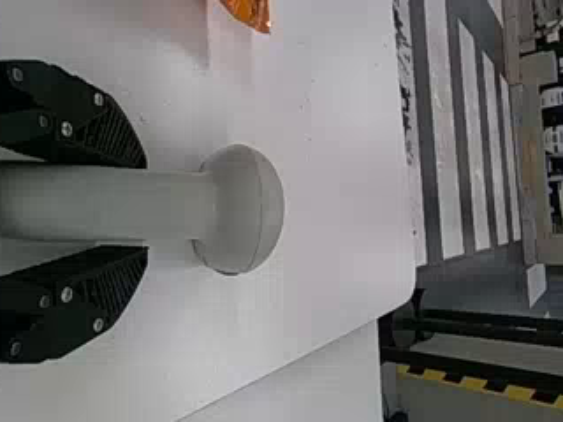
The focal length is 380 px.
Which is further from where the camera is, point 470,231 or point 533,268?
point 533,268

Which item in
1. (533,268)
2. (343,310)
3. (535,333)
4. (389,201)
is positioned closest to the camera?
(343,310)

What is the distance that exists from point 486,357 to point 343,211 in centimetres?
214.3

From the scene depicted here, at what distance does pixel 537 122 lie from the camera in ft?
22.656

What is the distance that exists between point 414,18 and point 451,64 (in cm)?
83.0

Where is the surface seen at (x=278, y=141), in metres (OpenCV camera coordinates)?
(-0.003, -0.056, 0.306)

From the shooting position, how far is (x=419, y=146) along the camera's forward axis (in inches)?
105.06

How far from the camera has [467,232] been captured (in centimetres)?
343.3

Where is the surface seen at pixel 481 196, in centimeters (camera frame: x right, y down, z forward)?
(199.7, -15.1, 388.6)

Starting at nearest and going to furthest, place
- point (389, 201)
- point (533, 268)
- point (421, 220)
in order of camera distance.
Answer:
point (389, 201) → point (421, 220) → point (533, 268)

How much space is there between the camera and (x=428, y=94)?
9.489 feet

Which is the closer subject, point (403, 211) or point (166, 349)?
point (166, 349)

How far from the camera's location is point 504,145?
4959 mm

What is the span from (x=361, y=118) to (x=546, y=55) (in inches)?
263.26

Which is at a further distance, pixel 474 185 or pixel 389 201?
pixel 474 185

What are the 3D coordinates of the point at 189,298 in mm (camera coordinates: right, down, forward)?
(-58, 55, 239)

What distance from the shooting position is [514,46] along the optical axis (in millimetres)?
5560

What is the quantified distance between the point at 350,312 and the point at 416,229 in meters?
2.299

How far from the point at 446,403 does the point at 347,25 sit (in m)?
2.115

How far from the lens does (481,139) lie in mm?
4050

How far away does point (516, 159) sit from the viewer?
5620mm

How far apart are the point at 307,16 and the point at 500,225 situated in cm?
488.7

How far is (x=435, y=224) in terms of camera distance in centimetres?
281.1
